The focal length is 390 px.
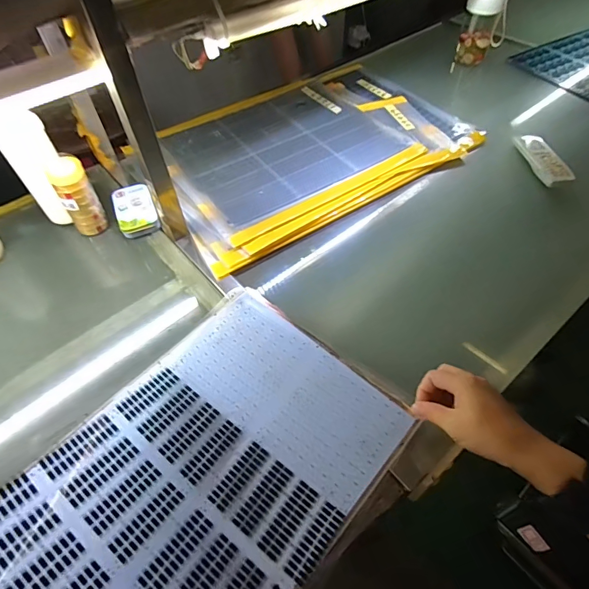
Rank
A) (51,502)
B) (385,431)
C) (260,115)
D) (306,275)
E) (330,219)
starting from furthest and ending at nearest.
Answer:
(306,275)
(260,115)
(330,219)
(385,431)
(51,502)

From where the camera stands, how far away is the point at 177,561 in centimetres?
37.2

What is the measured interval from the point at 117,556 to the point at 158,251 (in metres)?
0.419

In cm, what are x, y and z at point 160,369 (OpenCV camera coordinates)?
(-16.6, 9.3, 48.9)

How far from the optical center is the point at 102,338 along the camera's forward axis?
524mm

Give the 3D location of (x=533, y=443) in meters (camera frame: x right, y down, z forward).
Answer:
(0.218, 0.136, 0.358)

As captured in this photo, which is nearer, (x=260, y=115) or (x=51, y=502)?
(x=51, y=502)

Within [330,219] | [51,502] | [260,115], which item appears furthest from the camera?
[260,115]

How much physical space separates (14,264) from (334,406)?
23.11 inches

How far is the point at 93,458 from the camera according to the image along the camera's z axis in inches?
15.71

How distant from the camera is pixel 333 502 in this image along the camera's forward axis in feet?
1.349

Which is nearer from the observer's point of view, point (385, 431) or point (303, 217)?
point (385, 431)

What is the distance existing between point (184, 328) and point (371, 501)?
1.048 ft

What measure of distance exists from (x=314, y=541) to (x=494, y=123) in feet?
3.370

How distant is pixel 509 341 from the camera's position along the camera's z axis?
0.884 metres

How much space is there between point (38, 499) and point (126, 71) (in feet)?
1.476

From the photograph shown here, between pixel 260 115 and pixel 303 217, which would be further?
pixel 260 115

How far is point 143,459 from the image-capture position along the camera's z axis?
418 millimetres

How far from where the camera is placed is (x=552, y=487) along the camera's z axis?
343mm

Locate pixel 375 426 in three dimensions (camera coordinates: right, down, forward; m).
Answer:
(0.092, 0.151, 0.450)

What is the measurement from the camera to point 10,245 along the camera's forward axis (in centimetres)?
65.3

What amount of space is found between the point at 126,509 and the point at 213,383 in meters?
0.158

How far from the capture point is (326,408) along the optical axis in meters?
0.467
